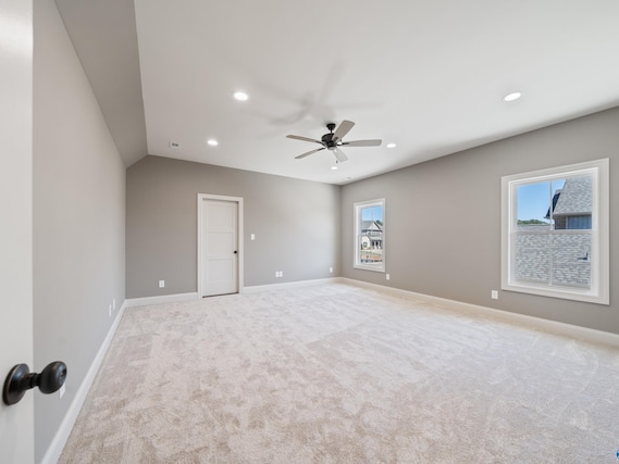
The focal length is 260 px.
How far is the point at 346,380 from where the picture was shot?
222cm

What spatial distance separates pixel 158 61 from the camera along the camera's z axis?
7.35 ft

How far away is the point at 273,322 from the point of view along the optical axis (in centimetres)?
371

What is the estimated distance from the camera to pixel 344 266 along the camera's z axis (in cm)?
698

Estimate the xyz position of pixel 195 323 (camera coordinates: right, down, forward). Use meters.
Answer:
(-1.58, 1.27, 3.65)

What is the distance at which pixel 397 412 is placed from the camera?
72.1 inches

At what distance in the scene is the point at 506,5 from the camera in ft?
5.65

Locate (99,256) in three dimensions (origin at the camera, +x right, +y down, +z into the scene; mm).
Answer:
(-2078, 249, 2619)

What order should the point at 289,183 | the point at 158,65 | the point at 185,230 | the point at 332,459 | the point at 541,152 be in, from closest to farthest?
the point at 332,459 < the point at 158,65 < the point at 541,152 < the point at 185,230 < the point at 289,183

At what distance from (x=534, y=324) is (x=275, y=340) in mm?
3477

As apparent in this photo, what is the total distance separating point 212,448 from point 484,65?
139 inches

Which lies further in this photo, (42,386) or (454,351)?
(454,351)

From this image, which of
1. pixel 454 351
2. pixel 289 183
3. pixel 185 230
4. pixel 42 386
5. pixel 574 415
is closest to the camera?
pixel 42 386

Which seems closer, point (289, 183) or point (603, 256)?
point (603, 256)

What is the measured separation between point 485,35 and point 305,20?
4.46ft

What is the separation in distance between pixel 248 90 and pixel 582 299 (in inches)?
179

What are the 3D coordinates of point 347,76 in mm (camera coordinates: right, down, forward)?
(355, -1451, 2446)

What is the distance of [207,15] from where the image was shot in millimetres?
1821

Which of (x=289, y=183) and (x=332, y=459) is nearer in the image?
(x=332, y=459)

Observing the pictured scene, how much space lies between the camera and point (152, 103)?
9.56 feet

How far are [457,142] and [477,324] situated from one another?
2.69 m

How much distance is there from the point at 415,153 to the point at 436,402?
150 inches

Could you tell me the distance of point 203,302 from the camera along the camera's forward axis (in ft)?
15.6
